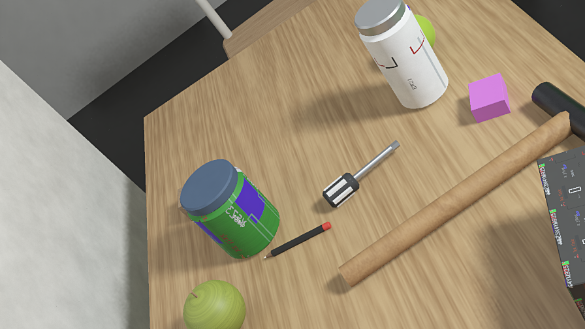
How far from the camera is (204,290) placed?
2.332 ft

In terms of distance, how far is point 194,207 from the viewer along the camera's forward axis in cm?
74.6

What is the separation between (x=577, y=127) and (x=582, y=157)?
0.343 feet

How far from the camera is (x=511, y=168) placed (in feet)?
2.14

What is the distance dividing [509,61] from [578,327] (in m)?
0.36

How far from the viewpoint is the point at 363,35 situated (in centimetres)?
75.6

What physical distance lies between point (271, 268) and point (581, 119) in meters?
0.37

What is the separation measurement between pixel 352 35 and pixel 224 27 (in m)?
0.96

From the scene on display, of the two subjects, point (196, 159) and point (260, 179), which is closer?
point (260, 179)

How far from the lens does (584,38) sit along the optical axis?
1806 millimetres

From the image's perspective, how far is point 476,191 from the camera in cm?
65.5

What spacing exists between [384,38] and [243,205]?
0.811 feet

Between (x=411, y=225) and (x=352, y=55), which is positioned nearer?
(x=411, y=225)

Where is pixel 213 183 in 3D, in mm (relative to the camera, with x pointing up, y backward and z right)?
(-21, -758, -91)

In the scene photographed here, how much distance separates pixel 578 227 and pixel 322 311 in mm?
283

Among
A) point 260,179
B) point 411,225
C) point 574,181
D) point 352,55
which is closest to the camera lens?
point 574,181

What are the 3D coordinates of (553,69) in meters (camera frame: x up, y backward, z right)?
(0.106, -0.733, 0.290)

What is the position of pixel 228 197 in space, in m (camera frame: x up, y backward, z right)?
(-0.037, -0.745, -0.073)

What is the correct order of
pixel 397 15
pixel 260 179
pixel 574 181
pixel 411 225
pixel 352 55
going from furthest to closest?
1. pixel 352 55
2. pixel 260 179
3. pixel 397 15
4. pixel 411 225
5. pixel 574 181

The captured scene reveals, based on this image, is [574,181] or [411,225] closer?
[574,181]

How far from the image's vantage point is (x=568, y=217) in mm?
513

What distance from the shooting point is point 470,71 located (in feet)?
2.65

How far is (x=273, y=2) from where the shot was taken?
6.275 ft
